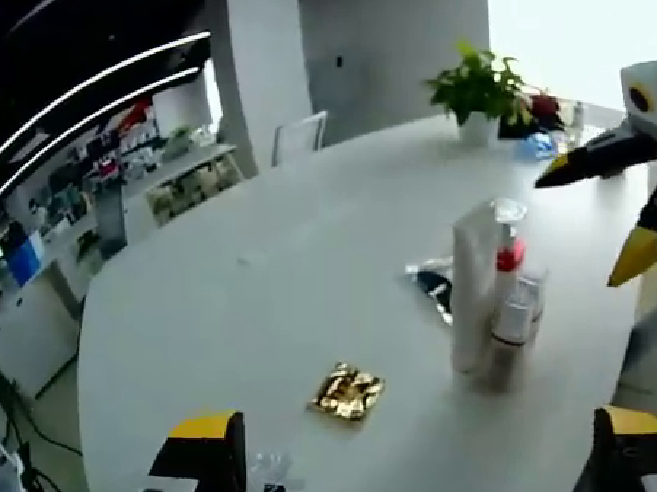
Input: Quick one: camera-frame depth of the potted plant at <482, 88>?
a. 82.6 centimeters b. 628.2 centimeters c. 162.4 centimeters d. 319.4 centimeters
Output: a. 82.6 centimeters
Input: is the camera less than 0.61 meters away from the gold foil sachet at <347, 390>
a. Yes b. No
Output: a. Yes
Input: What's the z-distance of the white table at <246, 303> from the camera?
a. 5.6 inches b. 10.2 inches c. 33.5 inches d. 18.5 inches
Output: d. 18.5 inches
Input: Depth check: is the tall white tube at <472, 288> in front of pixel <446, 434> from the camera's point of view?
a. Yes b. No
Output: a. Yes
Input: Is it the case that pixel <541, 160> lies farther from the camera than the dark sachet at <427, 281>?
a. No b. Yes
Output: b. Yes
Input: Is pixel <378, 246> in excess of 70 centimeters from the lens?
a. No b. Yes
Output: a. No
